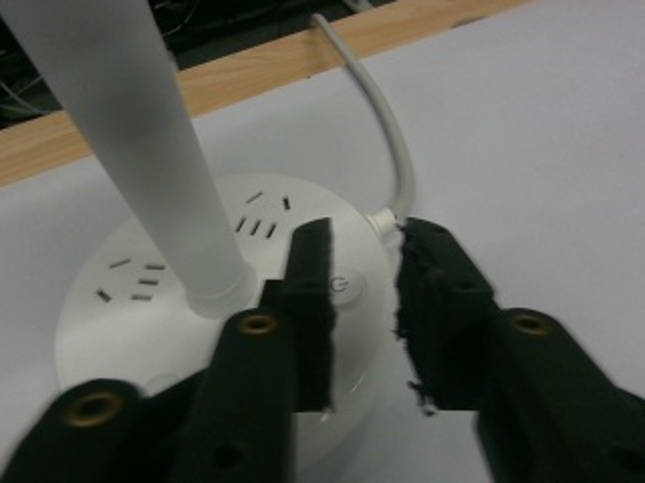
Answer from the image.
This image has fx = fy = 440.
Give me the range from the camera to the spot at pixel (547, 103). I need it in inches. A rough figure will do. 10 inches
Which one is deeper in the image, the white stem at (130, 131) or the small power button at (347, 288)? the small power button
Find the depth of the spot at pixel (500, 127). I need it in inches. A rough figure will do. 9 inches
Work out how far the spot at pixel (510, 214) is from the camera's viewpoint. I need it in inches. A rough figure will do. 8 inches
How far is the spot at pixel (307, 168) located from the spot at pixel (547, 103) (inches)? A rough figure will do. 6 inches
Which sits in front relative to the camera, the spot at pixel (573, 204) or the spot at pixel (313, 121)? the spot at pixel (573, 204)
